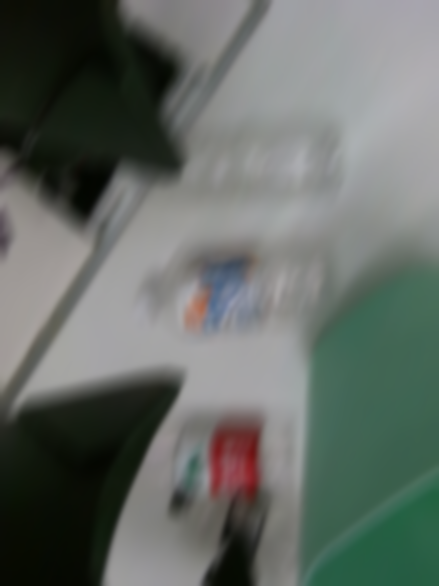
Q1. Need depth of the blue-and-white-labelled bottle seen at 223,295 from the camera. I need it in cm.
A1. 32.8 centimeters.

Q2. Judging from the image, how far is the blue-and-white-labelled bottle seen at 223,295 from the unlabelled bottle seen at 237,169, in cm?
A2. The distance is about 11.7 centimeters.

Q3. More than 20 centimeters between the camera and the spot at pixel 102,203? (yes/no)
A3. yes

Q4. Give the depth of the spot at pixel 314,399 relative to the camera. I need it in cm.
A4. About 26.8 centimeters from the camera.

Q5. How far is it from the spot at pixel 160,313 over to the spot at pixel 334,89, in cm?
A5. Somewhere around 27.4 centimeters.

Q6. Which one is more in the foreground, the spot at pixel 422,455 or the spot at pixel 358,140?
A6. Looks like the spot at pixel 422,455.

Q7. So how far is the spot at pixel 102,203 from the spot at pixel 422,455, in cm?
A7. Just about 37.1 centimeters.

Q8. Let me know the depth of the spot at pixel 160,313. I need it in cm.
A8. The spot at pixel 160,313 sits about 37.9 centimeters away.

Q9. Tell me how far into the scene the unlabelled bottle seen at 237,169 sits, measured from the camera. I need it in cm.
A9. Looks like 33.4 centimeters.

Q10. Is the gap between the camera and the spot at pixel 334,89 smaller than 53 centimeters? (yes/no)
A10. yes

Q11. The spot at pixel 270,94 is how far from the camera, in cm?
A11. I'd estimate 34.3 centimeters.

